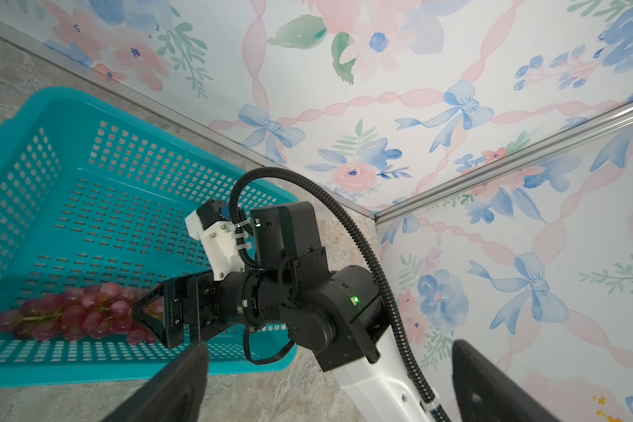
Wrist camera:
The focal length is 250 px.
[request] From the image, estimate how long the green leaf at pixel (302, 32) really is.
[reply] 7.9 centimetres.
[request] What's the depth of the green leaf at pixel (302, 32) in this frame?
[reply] 38.3 centimetres.
